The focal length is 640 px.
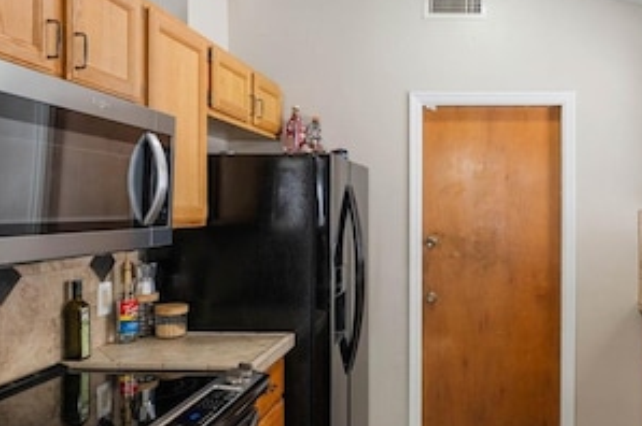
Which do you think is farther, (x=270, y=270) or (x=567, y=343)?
(x=567, y=343)

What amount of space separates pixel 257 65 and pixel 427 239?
1.33 m

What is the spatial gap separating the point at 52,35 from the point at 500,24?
2.35 m

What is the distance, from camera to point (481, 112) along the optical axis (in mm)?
3462

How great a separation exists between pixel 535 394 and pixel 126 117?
2.67 metres

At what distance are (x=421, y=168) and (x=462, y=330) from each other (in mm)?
938

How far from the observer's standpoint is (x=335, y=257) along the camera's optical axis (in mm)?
2706

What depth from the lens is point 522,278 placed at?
3447 mm

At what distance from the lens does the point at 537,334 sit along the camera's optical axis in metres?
3.43

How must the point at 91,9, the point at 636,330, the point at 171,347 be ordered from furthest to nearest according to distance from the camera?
the point at 636,330 → the point at 171,347 → the point at 91,9

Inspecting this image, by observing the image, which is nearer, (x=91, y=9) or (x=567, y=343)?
(x=91, y=9)

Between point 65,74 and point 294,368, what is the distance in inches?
54.6

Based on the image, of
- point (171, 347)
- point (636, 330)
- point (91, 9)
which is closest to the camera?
point (91, 9)

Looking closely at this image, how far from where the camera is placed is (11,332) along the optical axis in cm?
208

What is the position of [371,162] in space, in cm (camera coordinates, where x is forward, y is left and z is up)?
(347, -29, 27)

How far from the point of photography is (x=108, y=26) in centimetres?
201

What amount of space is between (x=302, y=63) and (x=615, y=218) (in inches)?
74.0

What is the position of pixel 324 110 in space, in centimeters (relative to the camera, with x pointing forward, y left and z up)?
(349, -4, 55)

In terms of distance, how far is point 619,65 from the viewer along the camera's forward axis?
3231mm

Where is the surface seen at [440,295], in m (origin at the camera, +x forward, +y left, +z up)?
(3.54, -0.69, -0.47)

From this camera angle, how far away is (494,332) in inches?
137

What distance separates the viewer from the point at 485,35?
11.0ft
